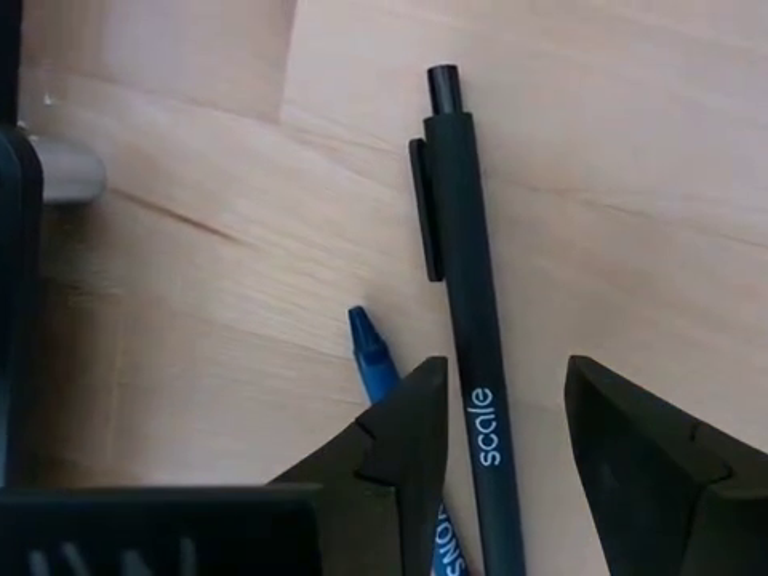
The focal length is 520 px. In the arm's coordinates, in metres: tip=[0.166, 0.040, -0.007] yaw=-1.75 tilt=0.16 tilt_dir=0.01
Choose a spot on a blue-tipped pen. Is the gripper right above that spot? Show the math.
Blue-tipped pen: pixel (367, 340)
Where the gripper would land: (502, 378)
Offset right in the image ≈ -0.030 m
Offset up in the image ≈ 0.007 m
Image right, in the arm's axes = (cos(yaw), sin(yaw)) = (cos(-1.75), sin(-1.75)) = (-0.178, -0.984)
Image up, in the arm's axes = (-sin(yaw), cos(yaw)) = (0.984, -0.178)
Move = offset right × image right + offset up × image up = -0.030 × (-0.178, -0.984) + 0.007 × (0.984, -0.178) = (0.012, 0.028) m
Target = tip + move = (0.166, 0.040) + (0.012, 0.028) = (0.178, 0.068) m
Length of the move = √(0.012² + 0.028²) = 0.030 m
Lined up (within 0.02 m)? 0.030 ≥ 0.02, so no
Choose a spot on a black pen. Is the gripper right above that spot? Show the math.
Black pen: pixel (468, 304)
Where the gripper would land: (502, 378)
Offset right in the image ≈ -0.007 m
Offset up in the image ≈ 0.016 m
Image right, in the arm's axes = (cos(yaw), sin(yaw)) = (cos(-1.75), sin(-1.75)) = (-0.178, -0.984)
Image up, in the arm's axes = (-sin(yaw), cos(yaw)) = (0.984, -0.178)
Move = offset right × image right + offset up × image up = -0.007 × (-0.178, -0.984) + 0.016 × (0.984, -0.178) = (0.017, 0.004) m
Target = tip + move = (0.166, 0.040) + (0.017, 0.004) = (0.183, 0.044) m
Length of the move = √(0.017² + 0.004²) = 0.017 m
Lined up (within 0.02 m)? 0.017 < 0.02, so yes
